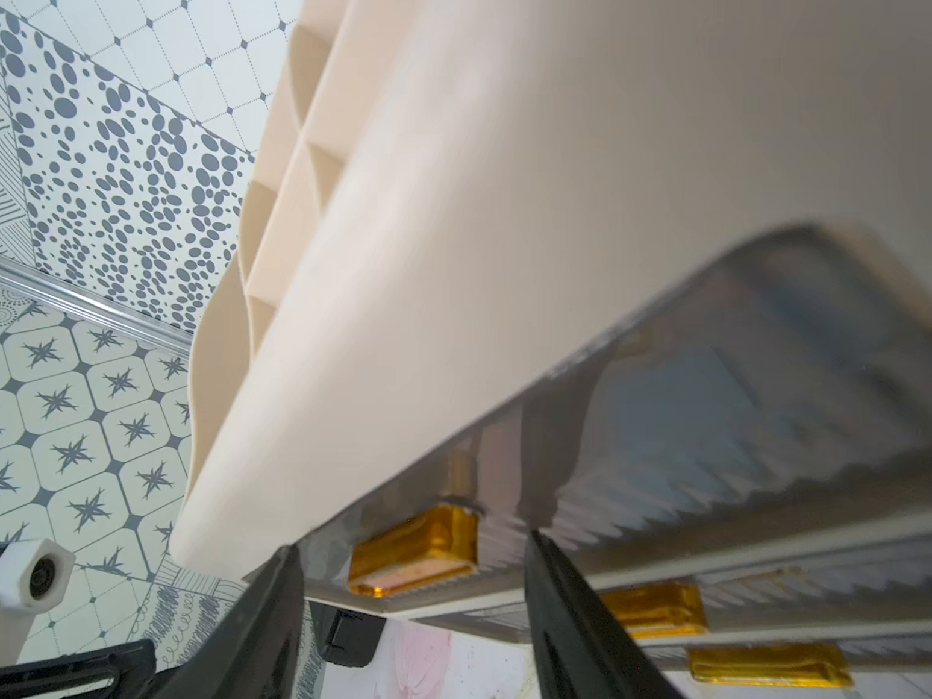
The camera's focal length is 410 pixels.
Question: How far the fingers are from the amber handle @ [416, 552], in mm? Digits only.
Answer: 13

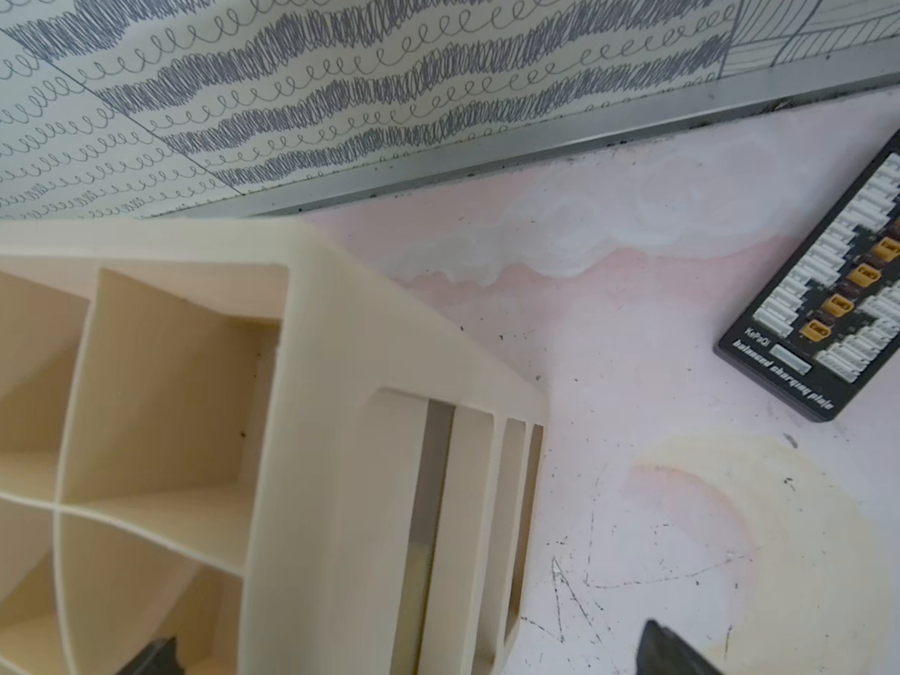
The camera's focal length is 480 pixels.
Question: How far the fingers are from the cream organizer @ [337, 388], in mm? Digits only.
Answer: 55

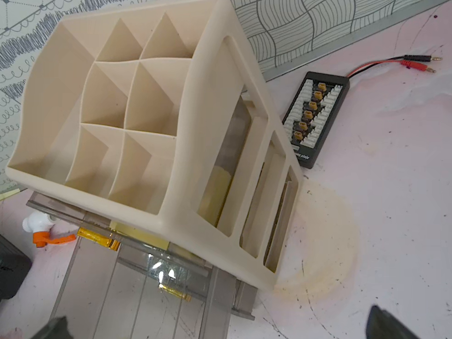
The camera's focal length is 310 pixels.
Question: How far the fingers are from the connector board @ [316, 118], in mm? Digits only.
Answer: 401

